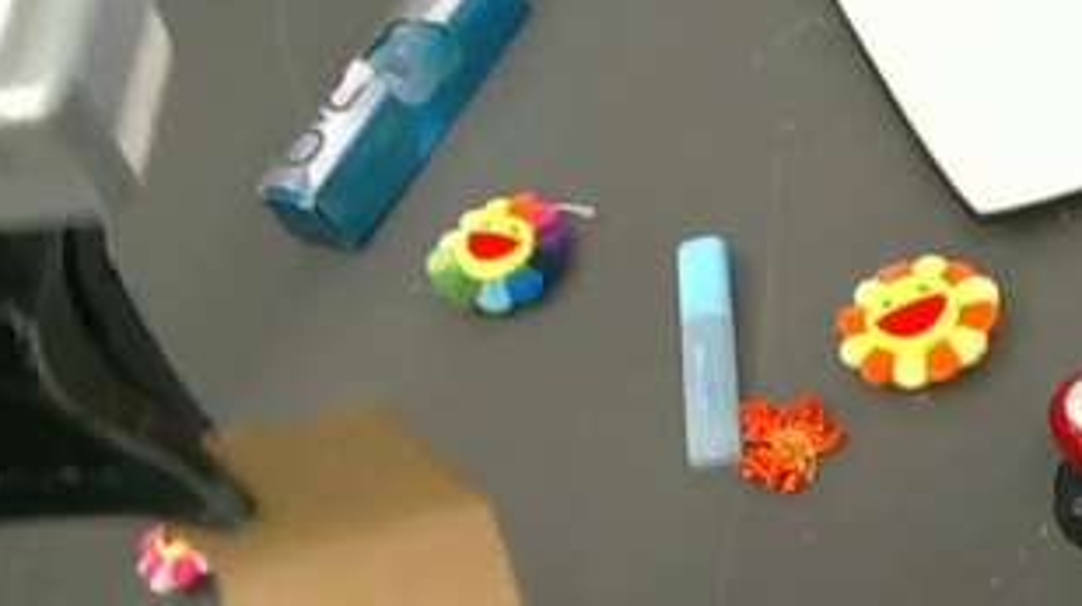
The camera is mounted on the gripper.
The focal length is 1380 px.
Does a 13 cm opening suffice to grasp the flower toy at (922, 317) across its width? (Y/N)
Y
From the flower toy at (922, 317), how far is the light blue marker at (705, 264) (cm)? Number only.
10.8
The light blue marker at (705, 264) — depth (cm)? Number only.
62.9
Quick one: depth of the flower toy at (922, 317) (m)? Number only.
0.571
